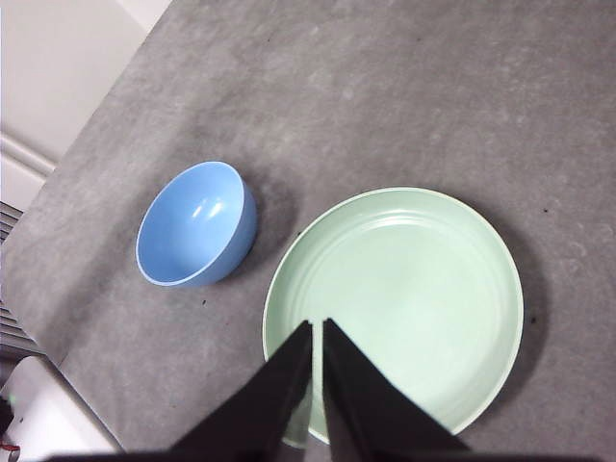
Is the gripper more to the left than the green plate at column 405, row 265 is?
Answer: Yes.
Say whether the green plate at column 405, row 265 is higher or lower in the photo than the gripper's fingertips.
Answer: Higher.
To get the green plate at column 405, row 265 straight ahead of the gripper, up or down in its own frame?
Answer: Down.
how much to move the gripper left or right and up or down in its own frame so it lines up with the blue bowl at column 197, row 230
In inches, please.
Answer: Left: 5.2 in; down: 4.1 in.
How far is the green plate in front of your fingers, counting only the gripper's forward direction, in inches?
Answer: Roughly 8.2 in.
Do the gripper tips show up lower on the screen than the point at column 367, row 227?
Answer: Yes.
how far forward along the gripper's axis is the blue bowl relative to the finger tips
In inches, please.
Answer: Roughly 13.8 in.
